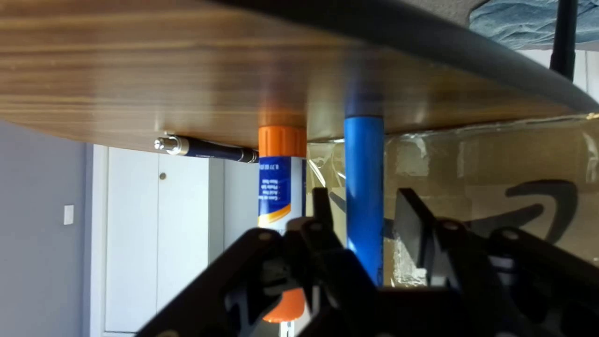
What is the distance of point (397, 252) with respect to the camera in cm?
18.9

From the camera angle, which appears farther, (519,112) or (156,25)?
(519,112)

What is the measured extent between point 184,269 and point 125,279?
0.481m

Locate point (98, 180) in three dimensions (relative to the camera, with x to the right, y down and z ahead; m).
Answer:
(-1.560, 0.077, 2.636)

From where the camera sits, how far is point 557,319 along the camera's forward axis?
0.103 meters

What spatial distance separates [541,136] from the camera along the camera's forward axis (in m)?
0.149

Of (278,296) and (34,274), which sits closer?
(278,296)

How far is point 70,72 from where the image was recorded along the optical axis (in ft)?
0.327

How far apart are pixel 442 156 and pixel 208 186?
2.471 m

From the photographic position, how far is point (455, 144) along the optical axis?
0.568 ft

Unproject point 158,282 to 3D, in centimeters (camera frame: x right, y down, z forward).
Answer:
(-106.6, 83.0, 256.2)

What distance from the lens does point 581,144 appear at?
0.139 meters

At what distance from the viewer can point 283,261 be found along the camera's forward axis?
116 millimetres

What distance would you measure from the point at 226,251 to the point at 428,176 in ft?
0.383

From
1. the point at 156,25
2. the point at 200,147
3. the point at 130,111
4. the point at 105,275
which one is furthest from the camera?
the point at 105,275

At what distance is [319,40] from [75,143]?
9.682 feet

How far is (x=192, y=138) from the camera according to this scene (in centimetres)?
23.9

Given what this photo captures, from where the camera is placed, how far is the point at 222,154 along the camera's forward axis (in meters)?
0.271

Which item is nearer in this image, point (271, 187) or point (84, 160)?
point (271, 187)

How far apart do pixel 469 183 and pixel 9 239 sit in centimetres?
257.8

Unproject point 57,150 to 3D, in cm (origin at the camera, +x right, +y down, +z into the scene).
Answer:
(-166.8, -13.7, 234.4)

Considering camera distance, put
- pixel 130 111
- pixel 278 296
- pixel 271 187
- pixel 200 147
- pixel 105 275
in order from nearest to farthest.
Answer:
pixel 278 296
pixel 130 111
pixel 271 187
pixel 200 147
pixel 105 275

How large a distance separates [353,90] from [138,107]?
3.63 inches
